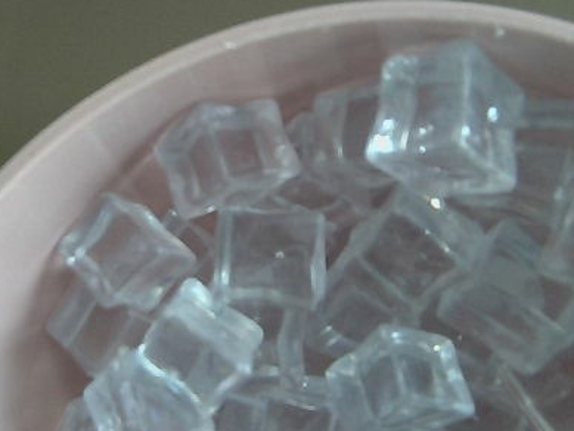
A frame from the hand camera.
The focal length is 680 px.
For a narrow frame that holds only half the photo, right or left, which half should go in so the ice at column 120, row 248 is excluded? right
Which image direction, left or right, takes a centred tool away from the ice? right
